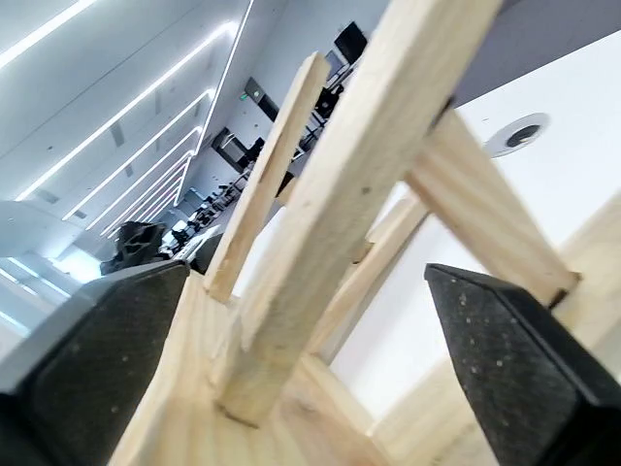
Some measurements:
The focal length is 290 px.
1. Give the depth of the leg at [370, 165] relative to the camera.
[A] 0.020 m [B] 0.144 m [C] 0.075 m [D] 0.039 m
C
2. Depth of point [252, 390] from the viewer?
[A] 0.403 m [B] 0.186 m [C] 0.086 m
C
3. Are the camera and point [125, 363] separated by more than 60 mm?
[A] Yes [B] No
A
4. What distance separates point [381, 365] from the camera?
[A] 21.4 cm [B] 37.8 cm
A
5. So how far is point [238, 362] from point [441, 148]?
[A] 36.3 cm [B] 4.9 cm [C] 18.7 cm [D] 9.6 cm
D
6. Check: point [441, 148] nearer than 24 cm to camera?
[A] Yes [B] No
A
